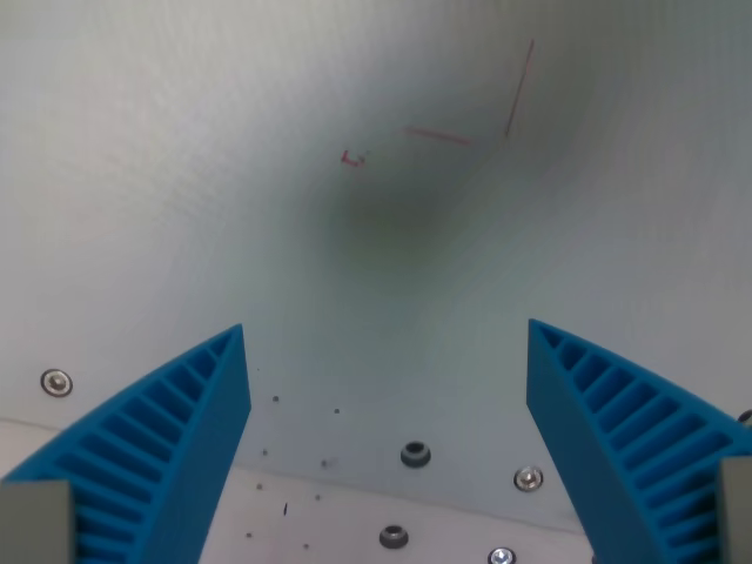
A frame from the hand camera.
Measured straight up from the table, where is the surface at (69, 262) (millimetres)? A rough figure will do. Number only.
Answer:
0
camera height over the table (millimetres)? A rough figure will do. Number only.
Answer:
363
